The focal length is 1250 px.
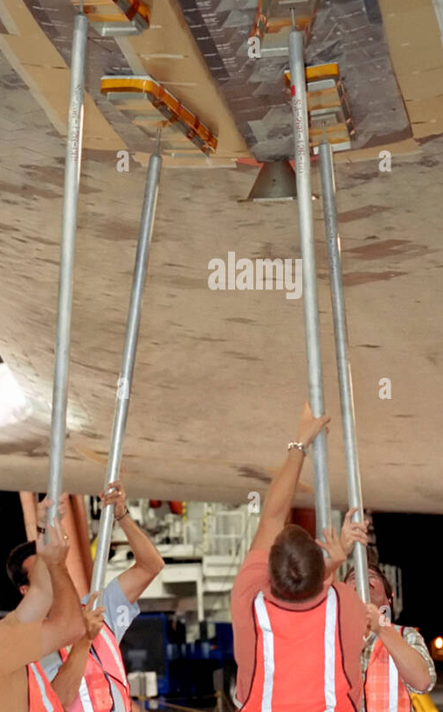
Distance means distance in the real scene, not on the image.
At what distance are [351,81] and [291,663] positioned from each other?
180 centimetres

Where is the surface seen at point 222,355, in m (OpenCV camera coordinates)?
(0.00, 0.00, 6.66)

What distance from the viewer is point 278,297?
577 centimetres

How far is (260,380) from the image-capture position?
7.00 metres

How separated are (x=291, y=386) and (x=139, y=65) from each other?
330 cm

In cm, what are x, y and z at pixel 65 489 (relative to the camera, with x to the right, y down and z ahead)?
(-141, 120, 1141)

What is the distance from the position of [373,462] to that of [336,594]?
4.98 metres

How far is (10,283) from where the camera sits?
630 cm

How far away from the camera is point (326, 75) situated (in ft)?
12.7

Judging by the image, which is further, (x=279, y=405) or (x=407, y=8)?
(x=279, y=405)

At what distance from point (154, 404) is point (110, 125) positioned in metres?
3.61

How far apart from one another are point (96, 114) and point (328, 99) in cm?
84

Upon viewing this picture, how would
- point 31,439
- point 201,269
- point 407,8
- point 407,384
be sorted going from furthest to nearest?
point 31,439
point 407,384
point 201,269
point 407,8

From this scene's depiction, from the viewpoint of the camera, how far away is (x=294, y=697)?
3585 mm

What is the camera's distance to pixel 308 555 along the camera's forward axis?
349 centimetres

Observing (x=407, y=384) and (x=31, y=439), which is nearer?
(x=407, y=384)

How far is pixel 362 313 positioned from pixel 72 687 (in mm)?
2473

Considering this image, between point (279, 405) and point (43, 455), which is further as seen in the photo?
point (43, 455)

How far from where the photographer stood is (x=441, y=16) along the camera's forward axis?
3582 mm

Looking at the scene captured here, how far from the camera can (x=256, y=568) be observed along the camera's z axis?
3.74 m

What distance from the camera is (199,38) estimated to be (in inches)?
149

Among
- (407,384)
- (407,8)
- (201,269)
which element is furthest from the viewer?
(407,384)

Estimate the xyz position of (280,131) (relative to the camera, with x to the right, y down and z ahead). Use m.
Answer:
(0.20, -0.77, 4.30)
